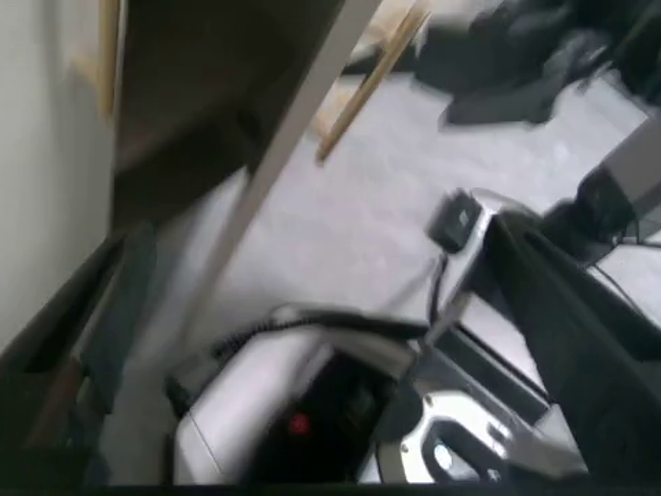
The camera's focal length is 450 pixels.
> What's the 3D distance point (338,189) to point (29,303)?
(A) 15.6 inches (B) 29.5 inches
B
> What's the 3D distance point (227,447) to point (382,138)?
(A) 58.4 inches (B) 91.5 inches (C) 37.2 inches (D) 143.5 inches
C
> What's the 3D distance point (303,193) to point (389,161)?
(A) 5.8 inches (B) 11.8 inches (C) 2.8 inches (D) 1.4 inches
B
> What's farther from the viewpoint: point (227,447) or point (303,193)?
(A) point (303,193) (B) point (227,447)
A
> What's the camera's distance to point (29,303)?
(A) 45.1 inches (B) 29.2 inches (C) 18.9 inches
C
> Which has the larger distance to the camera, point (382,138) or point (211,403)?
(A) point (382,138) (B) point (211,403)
A
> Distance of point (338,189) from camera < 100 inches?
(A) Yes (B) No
A
